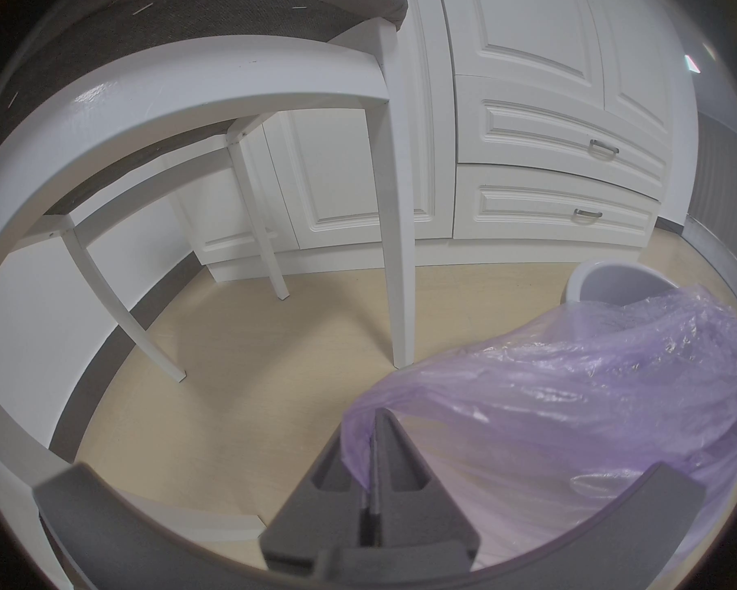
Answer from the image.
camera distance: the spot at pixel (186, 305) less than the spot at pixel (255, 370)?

nope

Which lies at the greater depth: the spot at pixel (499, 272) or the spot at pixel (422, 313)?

the spot at pixel (499, 272)

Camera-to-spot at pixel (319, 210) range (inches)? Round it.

19 inches

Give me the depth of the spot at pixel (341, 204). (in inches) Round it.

19 inches

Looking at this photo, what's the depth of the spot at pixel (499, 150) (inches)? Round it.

14 inches

